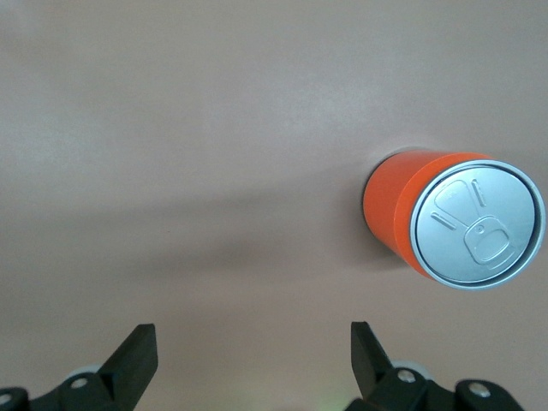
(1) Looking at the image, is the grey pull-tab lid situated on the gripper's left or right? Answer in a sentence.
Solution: For the grey pull-tab lid, it's right.
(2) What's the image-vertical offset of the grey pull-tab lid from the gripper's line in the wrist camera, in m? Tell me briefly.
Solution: Looks like 0.017 m up.
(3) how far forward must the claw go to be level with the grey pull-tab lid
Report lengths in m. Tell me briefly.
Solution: 0.239 m in the pointing direction.
